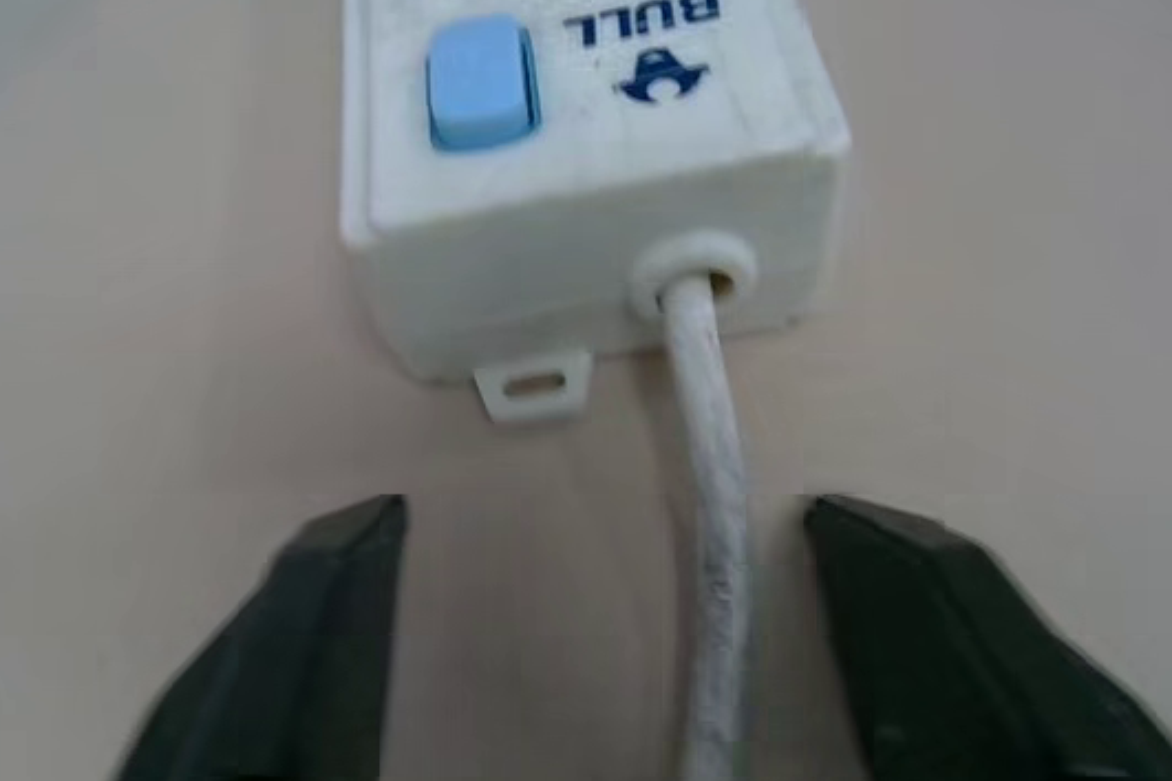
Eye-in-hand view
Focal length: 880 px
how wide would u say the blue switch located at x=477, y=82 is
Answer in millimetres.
12 mm
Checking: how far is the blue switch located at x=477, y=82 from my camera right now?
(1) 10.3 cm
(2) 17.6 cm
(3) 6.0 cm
1
